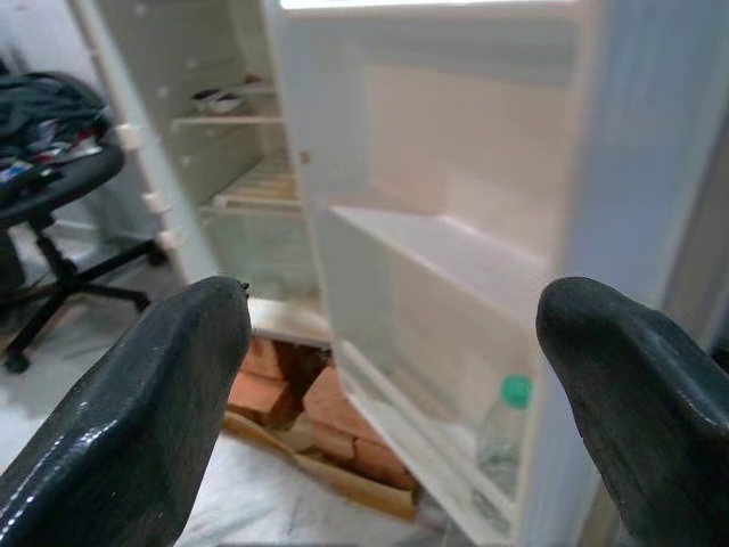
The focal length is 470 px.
**Question:** How much larger is the depth of the green-capped bottle at pixel <501, 438> than that of the spot at <155, 318>? (Unit: cm) Just the number.
**Answer:** 44.9

**Question:** Report the point-to-point distance between the green-capped bottle at pixel <501, 438> and the spot at <119, 360>. (Unit: cm) Just the number.
**Answer:** 52.4

**Question:** What depth would a depth sensor at the camera report for the spot at <119, 360>? (Unit: cm) Just the number.
**Answer:** 6.5

**Question:** The spot at <82, 101> — depth? (Unit: cm) Just the number.
**Answer:** 125.6

**Question:** does the spot at <218, 203> exceed 41 centimetres in distance from the camera
Answer yes or no.
**Answer:** Yes.

**Question:** What's the depth of the spot at <346, 498> in this frame? (Unit: cm) Just the number.
**Answer:** 89.1

**Question:** Depth of the spot at <595, 406> from the viewer? (Unit: cm) Just the number.
**Answer:** 8.1

**Question:** Depth of the spot at <575, 479> from the viewer? (Unit: cm) Just the number.
**Answer:** 40.9

